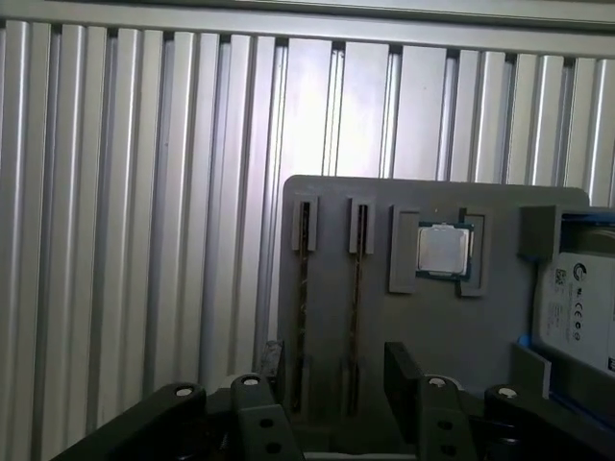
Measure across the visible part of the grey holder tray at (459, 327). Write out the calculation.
Physical span: about 17.0 cm
Opposite edges: (279, 311), (530, 323)
Span in pixels = sqrt((530 - 279)^2 + (323 - 311)^2) = 251 px
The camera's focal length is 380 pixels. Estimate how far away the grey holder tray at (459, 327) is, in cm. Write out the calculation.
Depth = focal length * physical span / span in pixels = 380 * 17.0 / 251 = 25.7 cm
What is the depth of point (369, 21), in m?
0.258
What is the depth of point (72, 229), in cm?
26.7
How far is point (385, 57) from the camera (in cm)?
25.8
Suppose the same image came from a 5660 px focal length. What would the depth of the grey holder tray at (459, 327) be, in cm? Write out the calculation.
Depth = focal length * physical span / span in pixels = 5660 * 17.0 / 251 = 383.3 cm
